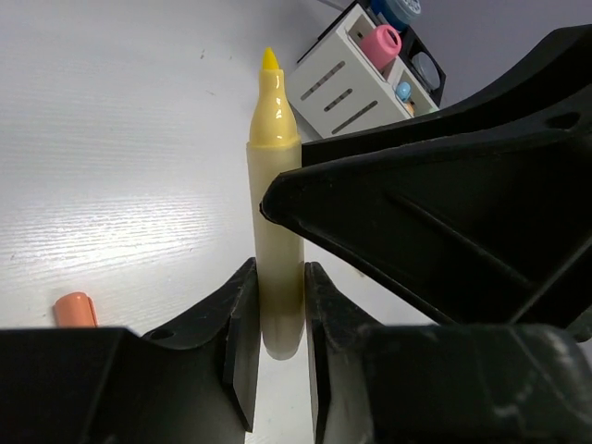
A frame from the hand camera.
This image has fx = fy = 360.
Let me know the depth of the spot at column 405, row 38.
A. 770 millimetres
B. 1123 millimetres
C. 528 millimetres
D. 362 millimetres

C. 528 millimetres

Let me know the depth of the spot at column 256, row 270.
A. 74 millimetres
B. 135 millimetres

B. 135 millimetres

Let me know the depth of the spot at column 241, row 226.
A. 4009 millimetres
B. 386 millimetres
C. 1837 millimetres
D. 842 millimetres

B. 386 millimetres

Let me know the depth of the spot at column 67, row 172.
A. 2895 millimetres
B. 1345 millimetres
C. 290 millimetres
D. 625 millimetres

C. 290 millimetres

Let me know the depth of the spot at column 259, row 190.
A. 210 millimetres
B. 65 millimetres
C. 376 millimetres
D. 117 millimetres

D. 117 millimetres

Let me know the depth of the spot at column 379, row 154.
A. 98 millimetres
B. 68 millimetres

A. 98 millimetres

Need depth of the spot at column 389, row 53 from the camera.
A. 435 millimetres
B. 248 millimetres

A. 435 millimetres

